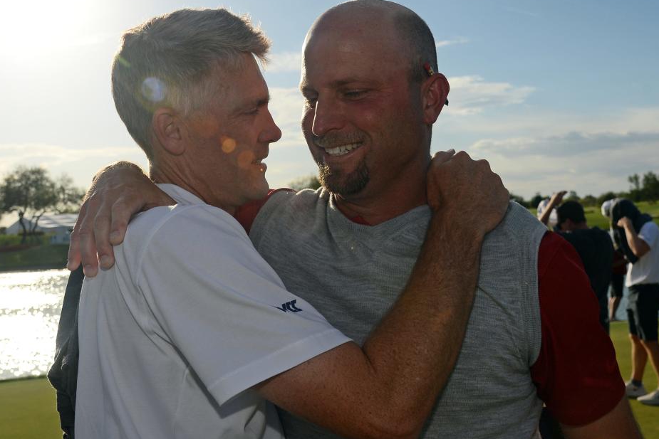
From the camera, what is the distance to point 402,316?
1813mm

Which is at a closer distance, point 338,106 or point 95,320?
point 95,320

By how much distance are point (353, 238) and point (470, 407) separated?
727mm

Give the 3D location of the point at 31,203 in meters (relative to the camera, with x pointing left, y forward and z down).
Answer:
(32.20, 72.02, -1.70)

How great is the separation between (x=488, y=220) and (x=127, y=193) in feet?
3.75

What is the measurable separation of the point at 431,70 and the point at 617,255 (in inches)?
338

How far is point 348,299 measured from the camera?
2.37m

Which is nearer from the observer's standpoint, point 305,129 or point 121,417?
point 121,417

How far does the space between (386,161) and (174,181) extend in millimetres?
842

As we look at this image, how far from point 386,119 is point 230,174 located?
27.3 inches

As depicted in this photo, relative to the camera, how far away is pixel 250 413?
1.85 meters

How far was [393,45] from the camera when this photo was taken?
2.57 metres

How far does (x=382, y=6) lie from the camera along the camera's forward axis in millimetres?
2609

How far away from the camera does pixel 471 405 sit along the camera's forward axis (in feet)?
7.32

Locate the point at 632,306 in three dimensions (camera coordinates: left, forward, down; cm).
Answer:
(-345, 765, 99)

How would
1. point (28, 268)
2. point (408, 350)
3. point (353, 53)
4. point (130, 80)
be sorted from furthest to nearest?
point (28, 268) > point (353, 53) > point (130, 80) > point (408, 350)

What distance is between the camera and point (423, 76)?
267 centimetres

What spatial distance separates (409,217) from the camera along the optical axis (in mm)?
2461

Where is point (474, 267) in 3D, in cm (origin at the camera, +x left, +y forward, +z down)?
(-44, 205, 15)

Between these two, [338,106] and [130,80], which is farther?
[338,106]

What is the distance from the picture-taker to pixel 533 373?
7.31ft

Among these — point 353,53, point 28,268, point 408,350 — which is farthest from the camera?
point 28,268

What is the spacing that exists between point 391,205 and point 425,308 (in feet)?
2.84
